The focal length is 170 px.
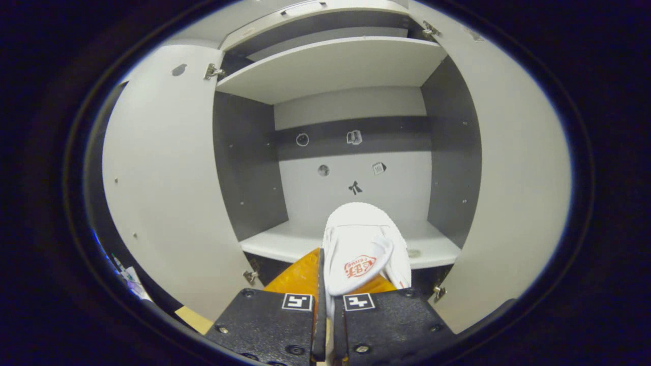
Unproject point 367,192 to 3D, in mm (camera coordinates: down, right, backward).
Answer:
(20, 138, -530)

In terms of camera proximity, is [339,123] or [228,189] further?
[339,123]

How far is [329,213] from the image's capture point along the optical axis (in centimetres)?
58.3

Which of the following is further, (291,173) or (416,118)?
(291,173)

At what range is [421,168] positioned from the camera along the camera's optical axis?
462 millimetres

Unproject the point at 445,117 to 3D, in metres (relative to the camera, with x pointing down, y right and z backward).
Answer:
(-0.190, 0.286, -0.277)

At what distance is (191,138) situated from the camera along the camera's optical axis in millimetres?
219

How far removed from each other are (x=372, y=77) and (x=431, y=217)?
51.8 centimetres

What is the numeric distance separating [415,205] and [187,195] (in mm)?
630

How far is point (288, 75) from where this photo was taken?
29.2 cm

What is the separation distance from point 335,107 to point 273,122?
229 mm

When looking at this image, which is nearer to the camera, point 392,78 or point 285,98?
point 392,78

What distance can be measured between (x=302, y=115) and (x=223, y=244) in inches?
19.75

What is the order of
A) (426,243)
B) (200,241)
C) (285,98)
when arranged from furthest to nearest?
1. (285,98)
2. (426,243)
3. (200,241)

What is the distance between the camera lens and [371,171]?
1.669 feet

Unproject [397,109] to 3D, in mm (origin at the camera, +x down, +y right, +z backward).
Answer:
(-283, 230, -429)

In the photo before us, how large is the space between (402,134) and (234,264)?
2.052 ft

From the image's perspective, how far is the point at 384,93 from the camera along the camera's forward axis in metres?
0.423

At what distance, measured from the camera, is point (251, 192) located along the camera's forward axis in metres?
0.412

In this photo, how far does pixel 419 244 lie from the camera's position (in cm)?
29.6

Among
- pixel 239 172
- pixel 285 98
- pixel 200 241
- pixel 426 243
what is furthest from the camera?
pixel 285 98

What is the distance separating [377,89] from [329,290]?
578mm

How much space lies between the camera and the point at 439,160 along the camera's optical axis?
1.223 feet
